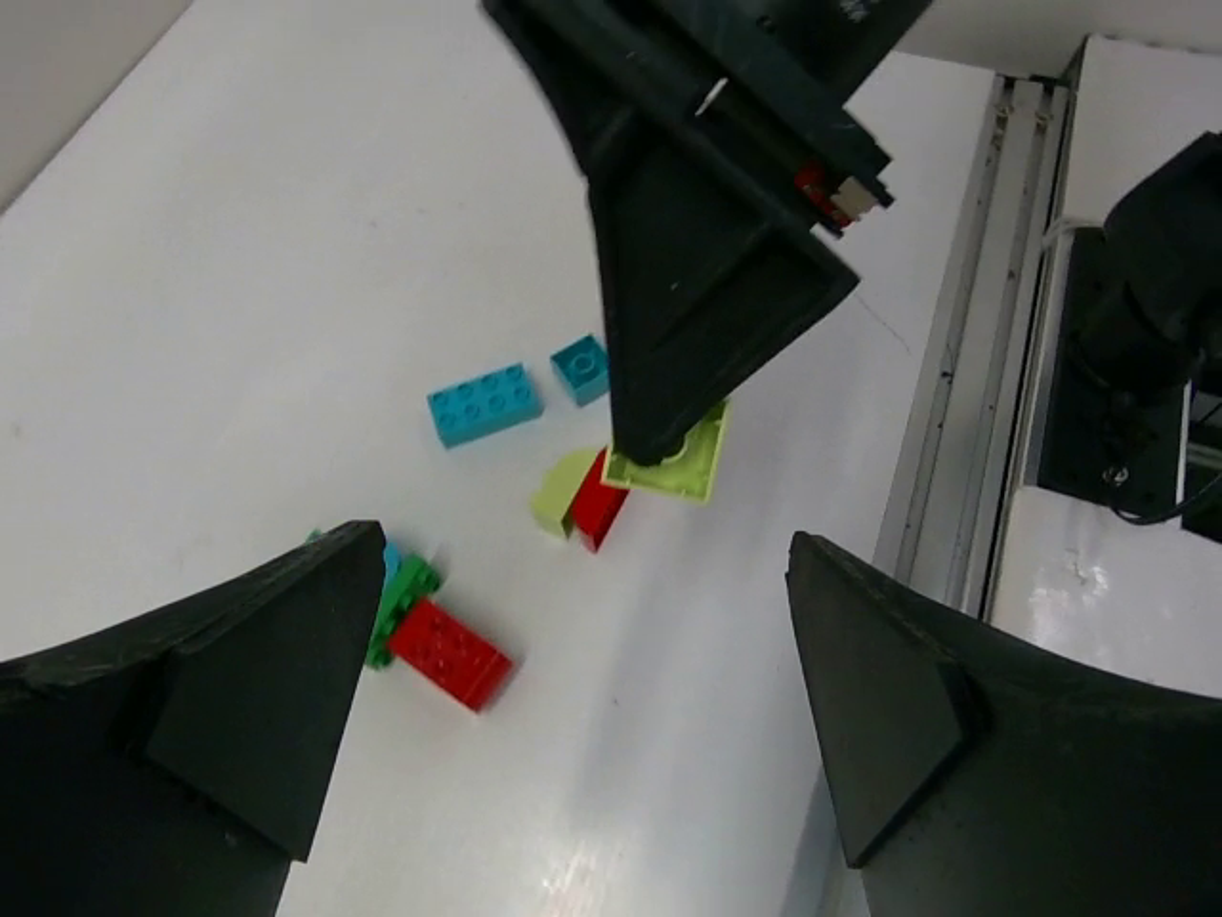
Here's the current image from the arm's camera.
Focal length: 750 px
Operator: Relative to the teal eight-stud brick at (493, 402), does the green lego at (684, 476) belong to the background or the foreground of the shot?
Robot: the foreground
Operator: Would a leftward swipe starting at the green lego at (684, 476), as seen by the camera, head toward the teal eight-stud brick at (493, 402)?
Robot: yes
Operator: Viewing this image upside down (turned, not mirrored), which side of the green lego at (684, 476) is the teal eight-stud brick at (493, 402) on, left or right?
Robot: right
